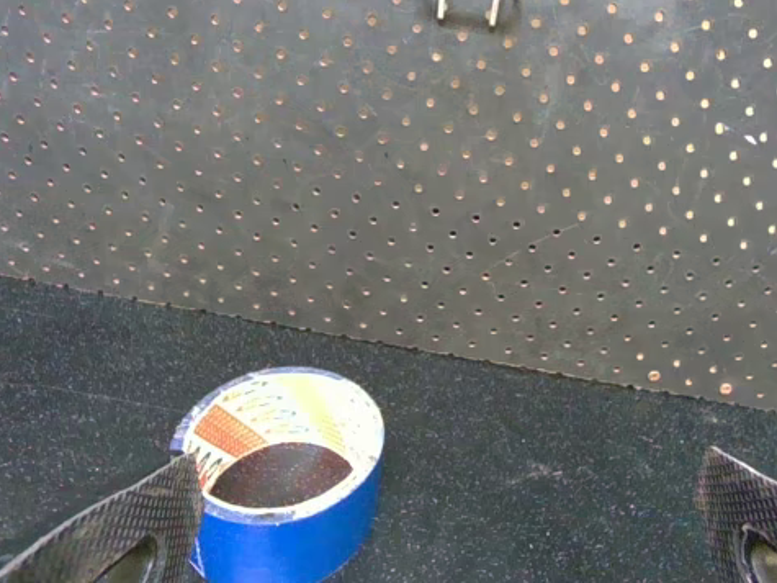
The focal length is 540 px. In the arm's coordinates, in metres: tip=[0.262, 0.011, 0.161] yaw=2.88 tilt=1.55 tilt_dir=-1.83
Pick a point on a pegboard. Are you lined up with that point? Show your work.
Pegboard: pixel (628, 189)
Going straight down, the gripper lands: below the picture
Gap right in the picture ~ 0.103 m
Gap up in the picture ~ 0.237 m
Picture right, in the arm's axes = (cos(yaw), sin(yaw)) = (cos(2.88), sin(2.88)) = (-0.966, 0.259)
Picture up, in the arm's axes = (-sin(yaw), cos(yaw)) = (-0.259, -0.966)
Move = gap right * picture right + gap up * picture up = 0.103 * (-0.966, 0.259) + 0.237 * (-0.259, -0.966) = (-0.161, -0.202) m
New position = tip + move = (0.262, 0.011) + (-0.161, -0.202) = (0.101, -0.191) m
Distance to move = sqrt((-0.161)**2 + (-0.202)**2) = 0.258 m
Lined up (within 0.02 m)? 0.258 >= 0.02, so no
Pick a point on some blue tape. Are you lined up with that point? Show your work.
Blue tape: pixel (269, 547)
Going straight down, the gripper lands: below the picture
Gap right in the picture ~ -0.053 m
Gap up in the picture ~ 0.054 m
Picture right, in the arm's axes = (cos(yaw), sin(yaw)) = (cos(2.88), sin(2.88)) = (-0.966, 0.259)
Picture up, in the arm's axes = (-sin(yaw), cos(yaw)) = (-0.259, -0.966)
Move = gap right * picture right + gap up * picture up = -0.053 * (-0.966, 0.259) + 0.054 * (-0.259, -0.966) = (0.037, -0.066) m
New position = tip + move = (0.262, 0.011) + (0.037, -0.066) = (0.299, -0.055) m
Distance to move = sqrt(0.037**2 + (-0.066)**2) = 0.076 m
Lined up (within 0.02 m)? 0.076 >= 0.02, so no
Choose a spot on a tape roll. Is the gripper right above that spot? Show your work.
Tape roll: pixel (280, 434)
Going straight down, the gripper lands: below the picture
Gap right in the picture ~ -0.072 m
Gap up in the picture ~ 0.135 m
Picture right, in the arm's axes = (cos(yaw), sin(yaw)) = (cos(2.88), sin(2.88)) = (-0.966, 0.259)
Picture up, in the arm's axes = (-sin(yaw), cos(yaw)) = (-0.259, -0.966)
Move = gap right * picture right + gap up * picture up = -0.072 * (-0.966, 0.259) + 0.135 * (-0.259, -0.966) = (0.035, -0.149) m
New position = tip + move = (0.262, 0.011) + (0.035, -0.149) = (0.297, -0.138) m
Distance to move = sqrt(0.035**2 + (-0.149)**2) = 0.153 m
Lined up (within 0.02 m)? 0.153 >= 0.02, so no
